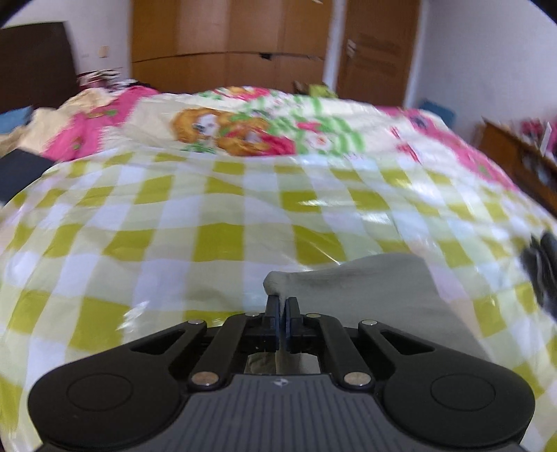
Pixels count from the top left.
Operator: I want to know how far the surface at <167, 196> is from the camera. Report lengths in metres.
Robot: 0.336 metres
Operator: I want to know how far the surface at <358, 229> is from the camera. Report lengths in metres.
Robot: 0.340 metres
Operator: How far is it from the surface at <369, 48> over to the surface at <447, 125>? Report lengths in metres.
Robot: 1.165 metres
